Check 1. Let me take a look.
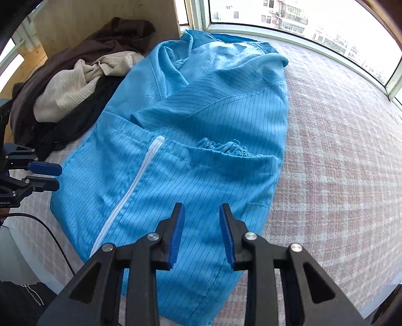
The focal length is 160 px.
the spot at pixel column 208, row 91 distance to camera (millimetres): 152
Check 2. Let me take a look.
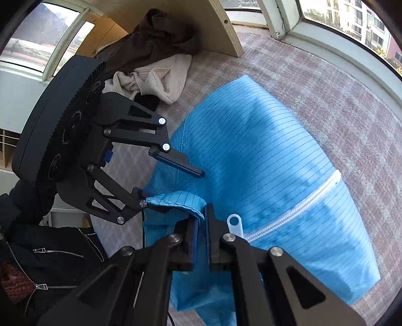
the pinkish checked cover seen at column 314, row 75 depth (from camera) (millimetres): 127
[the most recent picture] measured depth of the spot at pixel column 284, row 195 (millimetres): 94
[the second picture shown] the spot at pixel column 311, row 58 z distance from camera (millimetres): 127
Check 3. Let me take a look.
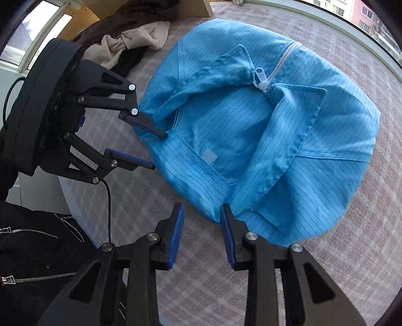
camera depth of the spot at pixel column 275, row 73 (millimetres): 138
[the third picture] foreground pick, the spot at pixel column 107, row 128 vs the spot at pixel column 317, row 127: spot at pixel column 317, row 127
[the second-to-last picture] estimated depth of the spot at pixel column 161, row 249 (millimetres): 62
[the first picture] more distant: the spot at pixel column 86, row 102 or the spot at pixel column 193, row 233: spot at pixel column 86, row 102
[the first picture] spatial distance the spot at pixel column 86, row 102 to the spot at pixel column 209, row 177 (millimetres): 222
